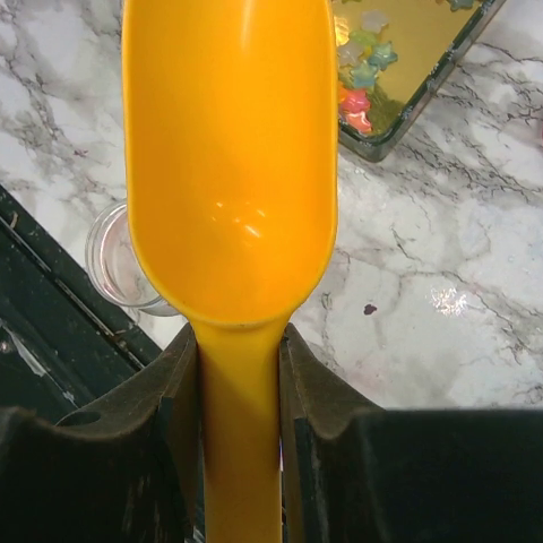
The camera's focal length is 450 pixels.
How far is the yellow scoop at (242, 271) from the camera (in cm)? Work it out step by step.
Actual span ≈ 5.0 cm
Opposite edges: (145, 271), (322, 271)
Span in the image = 322 - 145 = 177 px
Depth = focal length * actual span / span in the image = 450 * 5.0 / 177 = 12.7 cm
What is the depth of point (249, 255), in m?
0.138
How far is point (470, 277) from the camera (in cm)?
31.7
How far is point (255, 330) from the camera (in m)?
0.121
